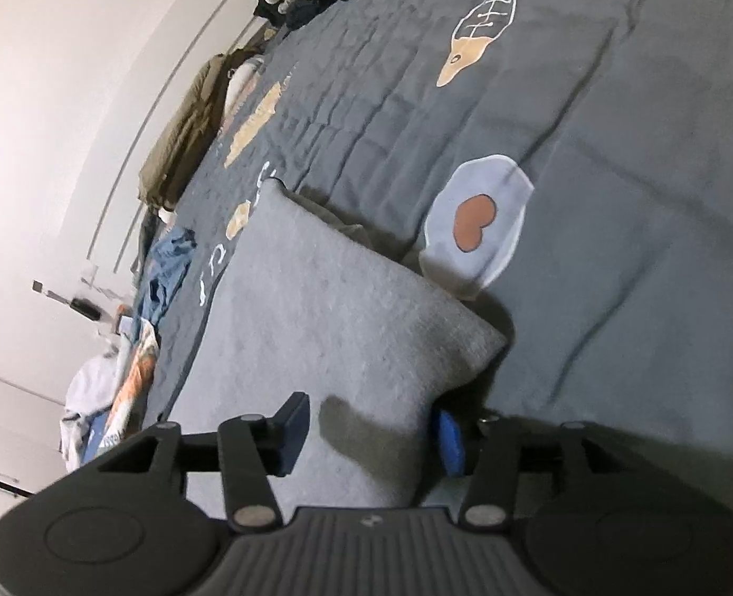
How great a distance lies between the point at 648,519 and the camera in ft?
0.146

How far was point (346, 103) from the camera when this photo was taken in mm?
351

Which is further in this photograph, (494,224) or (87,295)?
(87,295)

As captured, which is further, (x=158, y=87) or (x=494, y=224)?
(x=158, y=87)

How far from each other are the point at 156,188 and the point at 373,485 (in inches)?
57.93

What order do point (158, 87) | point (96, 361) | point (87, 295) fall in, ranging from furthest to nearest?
point (87, 295)
point (158, 87)
point (96, 361)

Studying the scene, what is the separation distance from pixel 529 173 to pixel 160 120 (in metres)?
1.744

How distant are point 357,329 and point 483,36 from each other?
21.1cm

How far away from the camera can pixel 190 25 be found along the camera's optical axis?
49.14 inches

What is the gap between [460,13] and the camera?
0.246m

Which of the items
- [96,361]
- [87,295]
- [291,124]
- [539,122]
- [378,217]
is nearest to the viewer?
[539,122]

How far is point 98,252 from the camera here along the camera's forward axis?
5.283 feet

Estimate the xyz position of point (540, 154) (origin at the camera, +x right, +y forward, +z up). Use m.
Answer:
(0.073, 0.146, 0.061)

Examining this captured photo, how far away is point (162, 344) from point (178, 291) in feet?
0.345

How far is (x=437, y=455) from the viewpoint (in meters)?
0.125

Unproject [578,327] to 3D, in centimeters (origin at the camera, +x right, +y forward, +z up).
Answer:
(6.8, 11.2, -0.9)

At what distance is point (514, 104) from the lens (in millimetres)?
168

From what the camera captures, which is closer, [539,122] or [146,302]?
[539,122]

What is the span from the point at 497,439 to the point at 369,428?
0.202ft

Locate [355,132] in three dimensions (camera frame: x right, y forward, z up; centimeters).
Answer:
(-0.9, 30.7, 13.8)

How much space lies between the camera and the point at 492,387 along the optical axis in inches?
5.05

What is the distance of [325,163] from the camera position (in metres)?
0.334

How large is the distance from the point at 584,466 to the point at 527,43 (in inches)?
8.37
